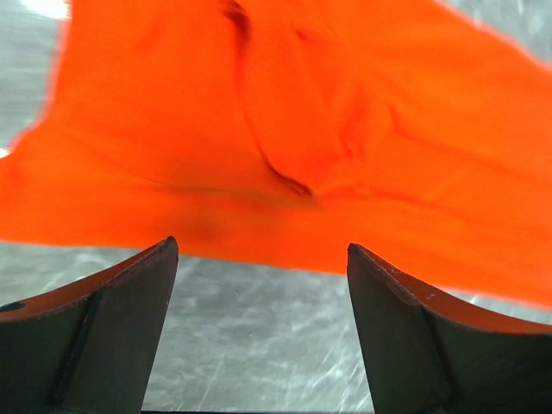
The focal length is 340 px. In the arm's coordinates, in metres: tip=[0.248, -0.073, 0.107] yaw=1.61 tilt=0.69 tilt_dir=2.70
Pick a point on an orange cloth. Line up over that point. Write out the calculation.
Orange cloth: at (277, 133)
Spot straight below the gripper: (218, 199)
Error right in the picture ≈ 0.040 m
Error up in the picture ≈ 0.045 m
Picture right, in the arm's axes = (cos(yaw), sin(yaw)) = (cos(1.61), sin(1.61)) = (-0.039, 0.999)
Picture up, in the arm's axes = (-sin(yaw), cos(yaw)) = (-0.999, -0.039)
Move = error right × picture right + error up × picture up = 0.040 × (-0.039, 0.999) + 0.045 × (-0.999, -0.039) = (-0.047, 0.038) m
New position = tip + move = (0.248, -0.073) + (-0.047, 0.038) = (0.201, -0.035) m
Distance to move = √((-0.047)² + 0.038²) = 0.060 m
Lined up before the move (within 0.02 m)? 0.060 ≥ 0.02, so no
